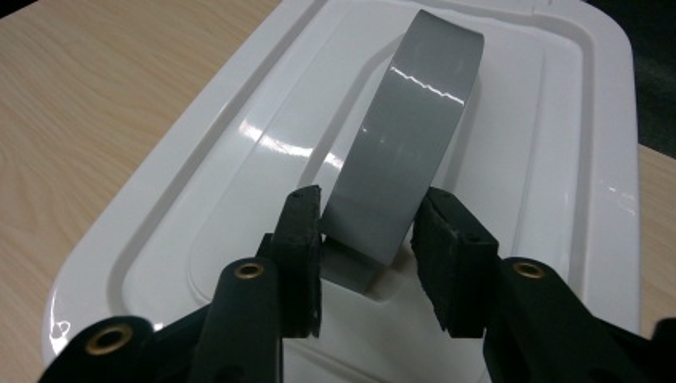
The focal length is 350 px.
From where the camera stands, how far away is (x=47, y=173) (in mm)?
293

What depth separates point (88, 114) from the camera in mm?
328

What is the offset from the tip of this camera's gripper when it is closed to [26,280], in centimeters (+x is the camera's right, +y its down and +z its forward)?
(-23.1, 5.7, 13.4)

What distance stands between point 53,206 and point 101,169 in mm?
44

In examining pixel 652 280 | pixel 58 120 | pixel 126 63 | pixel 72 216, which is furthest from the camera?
pixel 126 63

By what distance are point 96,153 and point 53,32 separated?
20.8 cm

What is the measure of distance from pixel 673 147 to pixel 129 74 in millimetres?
1456

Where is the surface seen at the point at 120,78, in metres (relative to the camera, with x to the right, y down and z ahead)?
(-0.222, -0.115, 0.352)

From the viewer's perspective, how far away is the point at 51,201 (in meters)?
0.279

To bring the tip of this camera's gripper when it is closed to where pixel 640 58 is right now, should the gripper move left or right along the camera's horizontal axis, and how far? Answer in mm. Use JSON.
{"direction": "right", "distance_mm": 1127}

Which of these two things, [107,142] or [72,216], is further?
[107,142]

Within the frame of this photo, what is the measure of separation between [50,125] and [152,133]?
0.101 meters

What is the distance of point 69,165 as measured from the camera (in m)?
0.297

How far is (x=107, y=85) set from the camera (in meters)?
0.347

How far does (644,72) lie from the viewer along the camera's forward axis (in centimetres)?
125.1

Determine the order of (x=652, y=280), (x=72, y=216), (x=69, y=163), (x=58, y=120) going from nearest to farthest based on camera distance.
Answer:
1. (x=652, y=280)
2. (x=72, y=216)
3. (x=69, y=163)
4. (x=58, y=120)

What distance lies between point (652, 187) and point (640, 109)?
1204mm

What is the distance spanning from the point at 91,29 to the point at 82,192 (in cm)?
23.1

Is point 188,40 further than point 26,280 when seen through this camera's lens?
Yes

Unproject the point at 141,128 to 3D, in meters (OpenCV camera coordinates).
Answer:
(-0.180, -0.058, 0.316)

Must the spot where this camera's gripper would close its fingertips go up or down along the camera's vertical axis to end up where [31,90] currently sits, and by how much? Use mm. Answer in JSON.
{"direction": "up", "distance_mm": 108}

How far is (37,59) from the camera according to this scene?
369mm

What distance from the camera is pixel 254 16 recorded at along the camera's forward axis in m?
0.403

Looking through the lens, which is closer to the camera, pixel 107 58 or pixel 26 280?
pixel 26 280

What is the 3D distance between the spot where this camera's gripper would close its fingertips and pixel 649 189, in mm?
290

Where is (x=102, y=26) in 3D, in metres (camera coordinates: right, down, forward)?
(-0.272, -0.191, 0.398)

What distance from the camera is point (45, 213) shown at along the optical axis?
0.274 metres
